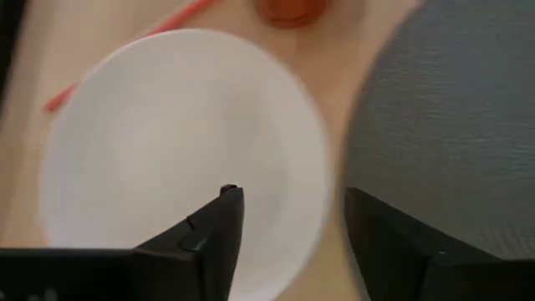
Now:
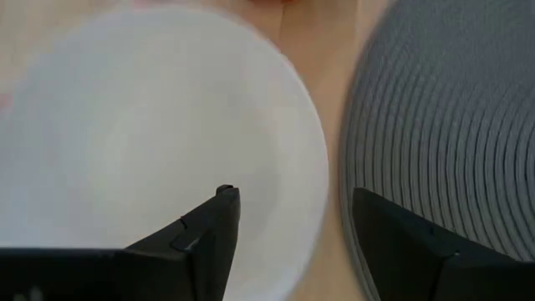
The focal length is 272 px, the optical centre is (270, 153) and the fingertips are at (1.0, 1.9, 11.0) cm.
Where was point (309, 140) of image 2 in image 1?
[314, 146]
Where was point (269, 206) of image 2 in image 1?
[276, 205]
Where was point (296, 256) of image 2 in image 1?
[299, 250]
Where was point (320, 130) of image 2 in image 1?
[325, 137]
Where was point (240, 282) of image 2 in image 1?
[247, 274]
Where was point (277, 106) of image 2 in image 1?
[287, 117]
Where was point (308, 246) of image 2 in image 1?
[311, 241]
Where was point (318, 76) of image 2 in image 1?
[326, 91]
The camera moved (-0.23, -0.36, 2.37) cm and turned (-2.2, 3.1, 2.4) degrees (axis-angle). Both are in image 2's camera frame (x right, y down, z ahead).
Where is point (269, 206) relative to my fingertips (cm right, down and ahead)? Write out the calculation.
Same point in image 1: (276, 205)
Lens distortion: small
Corrected for the turn = (276, 205) rotated by (2.2, -3.1, -2.4) degrees = (263, 194)
Disparity in y = 194 - 206 = -12 px
Pixels from centre = 194 - 153 = 41 px
Depth = (focal length × move down - pixels from centre × move ahead) / disparity = (272 × (-0.36) - 41 × 2.37) / (-12) = (-97.92 - 97.17) / (-12) = -195.09 / (-12) = 16.3 cm
Right of the camera = (x - centre x) × depth / focal length = (269 - 270) × 16.3 / 272 = -0.1 cm
Down from the camera = (y - centre y) × depth / focal length = (206 - 153) × 16.3 / 272 = 3.2 cm
Offset = (right, down, depth) - fingertips = (-0.1, 3.2, 16.3) - (1.0, 1.9, 11.0) = (-1.1, 1.3, 5.3) cm
Would the fingertips close on that exact spot? no
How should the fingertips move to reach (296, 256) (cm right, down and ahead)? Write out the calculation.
Same point in image 1: (299, 250)
Lens distortion: small
Corrected for the turn = (299, 250) rotated by (2.2, -3.1, -2.4) degrees = (288, 237)
Disparity in y = 237 - 256 = -19 px
Pixels from centre = 237 - 153 = 84 px
Depth = (focal length × move down - pixels from centre × move ahead) / disparity = (272 × (-0.36) - 84 × 2.37) / (-19) = (-97.92 - 199.08) / (-19) = -297 / (-19) = 15.6 cm
Right of the camera = (x - centre x) × depth / focal length = (296 - 270) × 15.6 / 272 = 1.5 cm
Down from the camera = (y - centre y) × depth / focal length = (256 - 153) × 15.6 / 272 = 5.9 cm
Offset = (right, down, depth) - fingertips = (1.5, 5.9, 15.6) - (1.0, 1.9, 11.0) = (0.5, 4.0, 4.6) cm
Would the fingertips close on that exact spot? no
